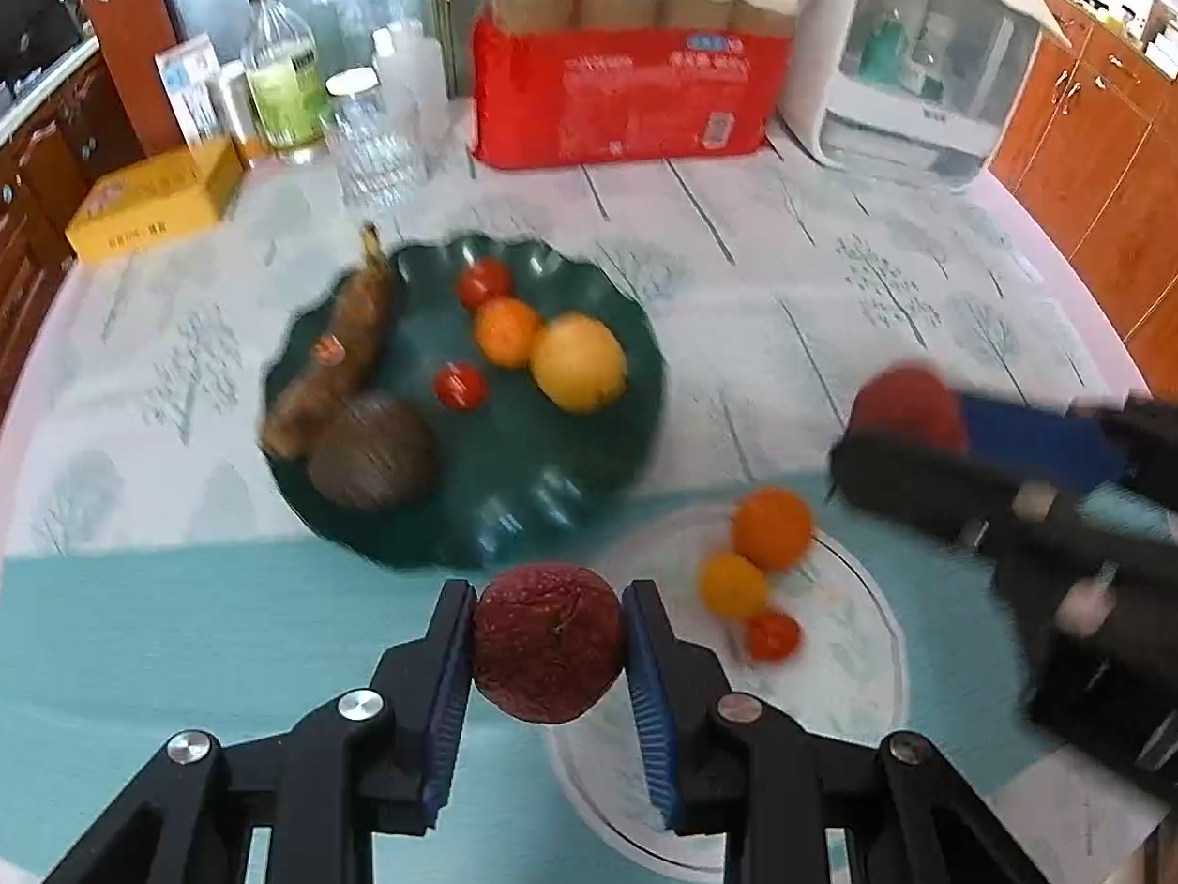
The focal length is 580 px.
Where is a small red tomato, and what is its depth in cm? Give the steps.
Pixel: (488, 276)
Edges: (456, 294), (509, 269)
Size in pixels = √((509 - 456)² + (294 - 269)²) = 59 px
Actual size ≈ 3.8 cm
Distance = focal length · actual size / size in pixels = 580 · 3.8 / 59 = 37.4 cm
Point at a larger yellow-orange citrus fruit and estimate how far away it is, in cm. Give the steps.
Pixel: (577, 357)
Edges: (550, 322), (605, 404)
Size in pixels = √((605 - 550)² + (404 - 322)²) = 99 px
Actual size ≈ 5.4 cm
Distance = focal length · actual size / size in pixels = 580 · 5.4 / 99 = 31.6 cm
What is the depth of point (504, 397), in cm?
34.0
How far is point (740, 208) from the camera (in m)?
0.449
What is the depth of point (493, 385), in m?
0.344
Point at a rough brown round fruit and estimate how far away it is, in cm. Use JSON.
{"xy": [551, 636], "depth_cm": 10.1}
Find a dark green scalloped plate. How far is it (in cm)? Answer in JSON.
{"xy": [530, 471], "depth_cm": 31.8}
